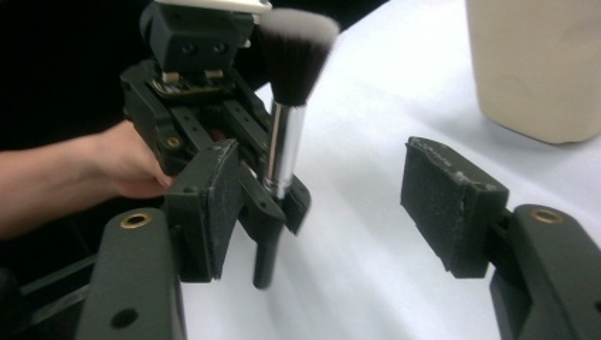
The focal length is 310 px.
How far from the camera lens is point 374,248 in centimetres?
22.1

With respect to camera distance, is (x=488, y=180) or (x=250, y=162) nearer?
(x=488, y=180)

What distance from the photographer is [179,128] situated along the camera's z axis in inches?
6.58

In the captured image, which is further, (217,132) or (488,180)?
(217,132)

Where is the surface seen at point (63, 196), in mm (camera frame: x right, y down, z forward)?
(-202, 23, 261)

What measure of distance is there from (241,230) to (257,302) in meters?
0.079

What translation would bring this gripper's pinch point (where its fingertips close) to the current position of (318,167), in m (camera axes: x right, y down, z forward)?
(0.010, -0.008, 0.200)

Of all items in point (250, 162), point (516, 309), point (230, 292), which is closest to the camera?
point (516, 309)

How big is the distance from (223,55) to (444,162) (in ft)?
0.513

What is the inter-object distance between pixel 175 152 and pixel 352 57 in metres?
0.366

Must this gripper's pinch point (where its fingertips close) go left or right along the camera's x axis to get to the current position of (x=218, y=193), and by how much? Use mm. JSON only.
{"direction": "left", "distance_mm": 31}

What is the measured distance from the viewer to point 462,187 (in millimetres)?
76

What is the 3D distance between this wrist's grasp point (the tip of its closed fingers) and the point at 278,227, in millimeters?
37

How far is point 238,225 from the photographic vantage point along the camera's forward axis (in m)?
0.303

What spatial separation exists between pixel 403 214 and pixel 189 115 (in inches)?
6.46

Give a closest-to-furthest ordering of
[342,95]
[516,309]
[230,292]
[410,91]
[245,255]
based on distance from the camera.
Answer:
1. [516,309]
2. [230,292]
3. [245,255]
4. [410,91]
5. [342,95]

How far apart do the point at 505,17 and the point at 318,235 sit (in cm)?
19.2

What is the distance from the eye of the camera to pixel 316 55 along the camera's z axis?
0.366 feet

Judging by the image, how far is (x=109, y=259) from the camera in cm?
6.1

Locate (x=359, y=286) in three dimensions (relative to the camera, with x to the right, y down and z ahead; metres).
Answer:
(0.040, 0.079, 0.207)

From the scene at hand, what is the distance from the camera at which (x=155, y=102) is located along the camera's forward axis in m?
0.166

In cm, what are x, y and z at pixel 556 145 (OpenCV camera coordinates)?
(17.8, -1.7, 21.2)

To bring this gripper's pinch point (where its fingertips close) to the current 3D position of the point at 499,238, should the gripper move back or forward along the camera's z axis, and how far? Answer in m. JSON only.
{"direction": "back", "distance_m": 0.041}

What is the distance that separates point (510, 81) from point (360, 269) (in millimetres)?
161

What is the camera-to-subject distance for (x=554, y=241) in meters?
0.060

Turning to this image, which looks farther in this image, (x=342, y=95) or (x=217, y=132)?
(x=342, y=95)

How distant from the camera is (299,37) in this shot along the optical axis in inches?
4.27
